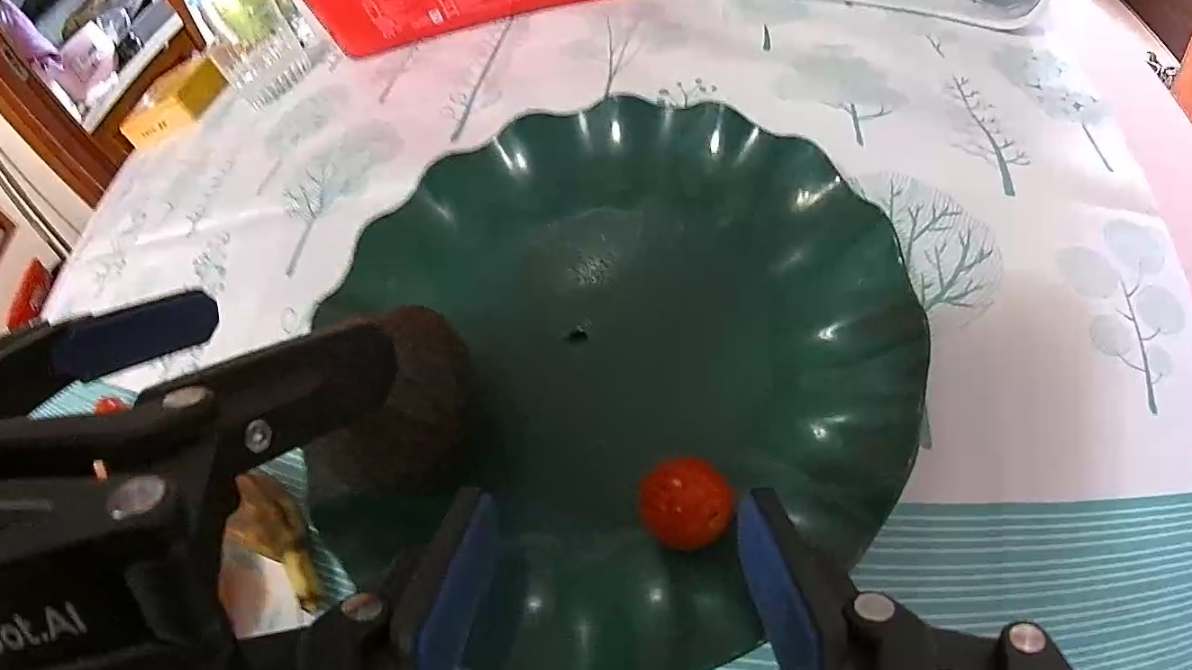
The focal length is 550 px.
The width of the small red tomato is 0.029m.
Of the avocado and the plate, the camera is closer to the avocado.
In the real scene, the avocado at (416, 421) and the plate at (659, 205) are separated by 0.134m, point to point.
